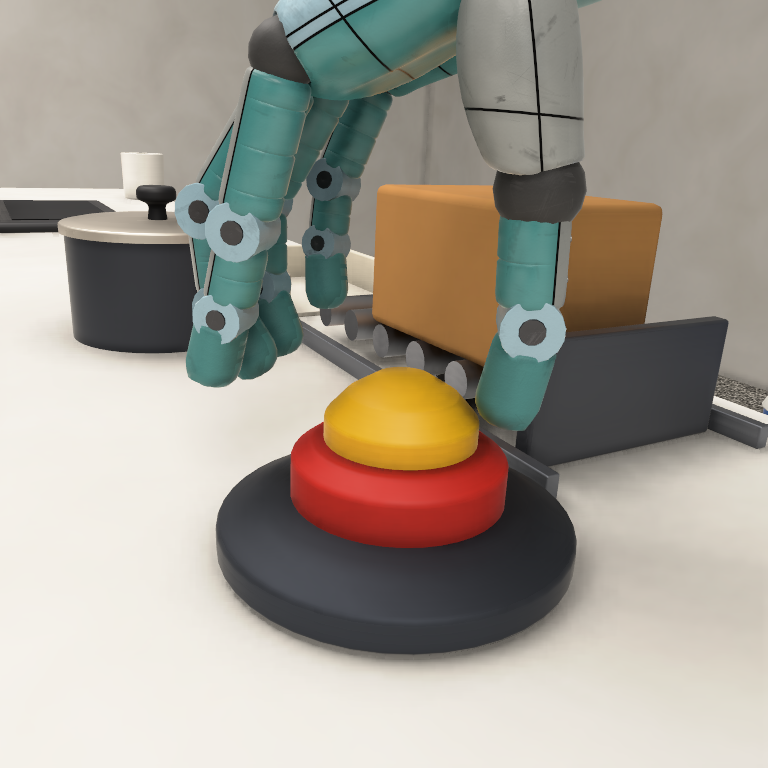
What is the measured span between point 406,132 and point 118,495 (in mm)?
4799

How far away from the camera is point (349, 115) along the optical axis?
270mm

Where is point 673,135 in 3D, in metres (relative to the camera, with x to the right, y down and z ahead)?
(1.269, -1.089, 3.143)

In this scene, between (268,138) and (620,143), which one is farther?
(620,143)

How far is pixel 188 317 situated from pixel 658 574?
326 millimetres

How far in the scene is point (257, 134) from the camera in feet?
0.689

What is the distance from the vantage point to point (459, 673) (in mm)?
193

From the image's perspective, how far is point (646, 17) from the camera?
319.4 centimetres

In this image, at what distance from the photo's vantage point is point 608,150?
3474mm

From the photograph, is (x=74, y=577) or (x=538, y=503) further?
(x=538, y=503)

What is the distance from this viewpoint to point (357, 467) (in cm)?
22.0

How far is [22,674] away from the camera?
0.186 m

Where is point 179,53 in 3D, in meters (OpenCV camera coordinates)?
(-1.129, -1.824, 3.957)

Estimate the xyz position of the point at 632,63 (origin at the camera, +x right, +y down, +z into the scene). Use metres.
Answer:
(1.140, -1.471, 3.290)

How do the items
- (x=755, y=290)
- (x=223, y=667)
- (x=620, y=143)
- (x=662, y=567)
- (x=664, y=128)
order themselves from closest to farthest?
(x=223, y=667) → (x=662, y=567) → (x=755, y=290) → (x=664, y=128) → (x=620, y=143)

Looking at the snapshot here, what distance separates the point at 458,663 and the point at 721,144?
3.249 metres

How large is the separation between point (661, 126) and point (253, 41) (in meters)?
3.414

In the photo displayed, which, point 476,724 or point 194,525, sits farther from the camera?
point 194,525

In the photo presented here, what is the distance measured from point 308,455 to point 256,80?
0.373 feet

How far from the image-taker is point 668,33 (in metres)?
3.105

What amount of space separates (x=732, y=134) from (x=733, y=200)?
0.262 meters

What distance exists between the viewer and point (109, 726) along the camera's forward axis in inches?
6.73

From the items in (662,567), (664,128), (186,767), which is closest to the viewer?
(186,767)
